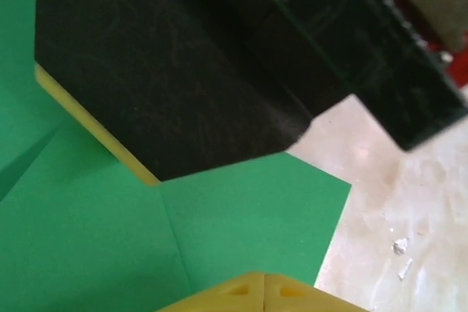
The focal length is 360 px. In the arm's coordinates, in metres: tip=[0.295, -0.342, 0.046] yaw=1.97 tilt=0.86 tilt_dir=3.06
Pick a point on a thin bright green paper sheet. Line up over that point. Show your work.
Thin bright green paper sheet: pixel (16, 115)
Spot straight below the gripper: (222, 285)
Gap right in the image ≈ -0.066 m
Gap up in the image ≈ 0.047 m
Image right, in the arm's axes = (cos(yaw), sin(yaw)) = (cos(1.97), sin(1.97)) = (-0.389, 0.921)
Image up, in the arm's axes = (-sin(yaw), cos(yaw)) = (-0.921, -0.389)
Move = gap right × image right + gap up × image up = -0.066 × (-0.389, 0.921) + 0.047 × (-0.921, -0.389) = (-0.018, -0.079) m
Goal = tip + move = (0.295, -0.342) + (-0.018, -0.079) = (0.277, -0.421) m
Length of the move = √((-0.018)² + (-0.079)²) = 0.081 m
Lined up already (within 0.02 m)? 0.081 ≥ 0.02, so no
